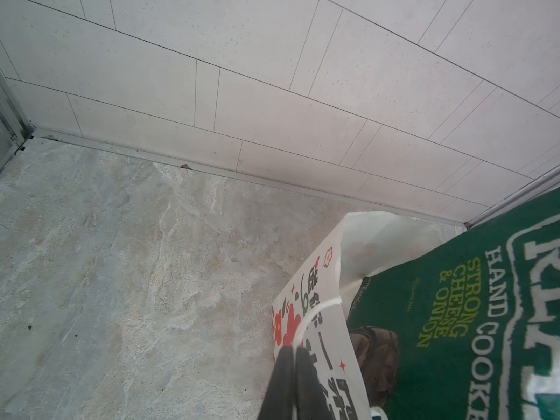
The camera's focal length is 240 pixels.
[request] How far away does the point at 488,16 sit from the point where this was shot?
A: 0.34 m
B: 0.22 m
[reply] A
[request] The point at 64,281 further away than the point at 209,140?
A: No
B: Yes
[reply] A
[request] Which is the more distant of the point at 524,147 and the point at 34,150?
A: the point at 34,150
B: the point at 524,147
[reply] B
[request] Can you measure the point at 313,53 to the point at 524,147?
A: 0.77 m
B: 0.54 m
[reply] B
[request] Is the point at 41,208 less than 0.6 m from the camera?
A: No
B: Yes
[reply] B
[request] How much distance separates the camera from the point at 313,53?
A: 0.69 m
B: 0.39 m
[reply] B
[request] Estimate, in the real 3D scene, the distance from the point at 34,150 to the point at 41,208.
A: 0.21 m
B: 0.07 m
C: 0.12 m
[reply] C
